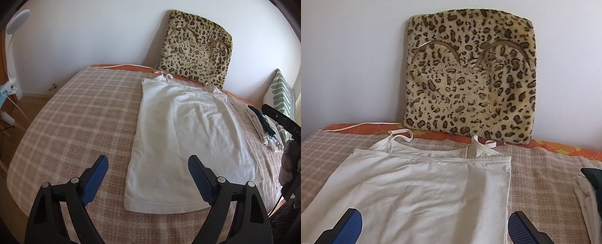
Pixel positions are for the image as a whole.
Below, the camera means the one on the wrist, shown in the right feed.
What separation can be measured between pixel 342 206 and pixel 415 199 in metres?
0.121

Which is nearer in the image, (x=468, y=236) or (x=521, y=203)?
(x=468, y=236)

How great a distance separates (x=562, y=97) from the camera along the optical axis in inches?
21.12

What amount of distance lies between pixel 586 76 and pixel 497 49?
31.8cm

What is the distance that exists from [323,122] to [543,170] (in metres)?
0.908

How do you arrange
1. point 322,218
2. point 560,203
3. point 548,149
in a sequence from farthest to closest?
point 548,149
point 560,203
point 322,218

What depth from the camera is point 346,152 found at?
38.2 centimetres

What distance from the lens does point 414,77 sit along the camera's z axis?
1.796ft

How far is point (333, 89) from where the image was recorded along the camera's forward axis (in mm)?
683

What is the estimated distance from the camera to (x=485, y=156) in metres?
0.366

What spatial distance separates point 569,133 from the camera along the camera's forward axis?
0.557 metres

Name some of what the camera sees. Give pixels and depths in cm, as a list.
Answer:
- square leopard-print plush cushion [471,75]: 50.8 cm

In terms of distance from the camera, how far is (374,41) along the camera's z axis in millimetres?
582

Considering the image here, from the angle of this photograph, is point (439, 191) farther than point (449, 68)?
No

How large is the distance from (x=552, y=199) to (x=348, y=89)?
755 millimetres

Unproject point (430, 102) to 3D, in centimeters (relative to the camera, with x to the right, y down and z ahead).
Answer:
(-5.8, -5.7, 53.4)

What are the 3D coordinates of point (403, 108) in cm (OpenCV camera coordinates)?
(-16.8, -5.0, 65.2)

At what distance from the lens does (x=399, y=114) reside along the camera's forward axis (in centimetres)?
66.5
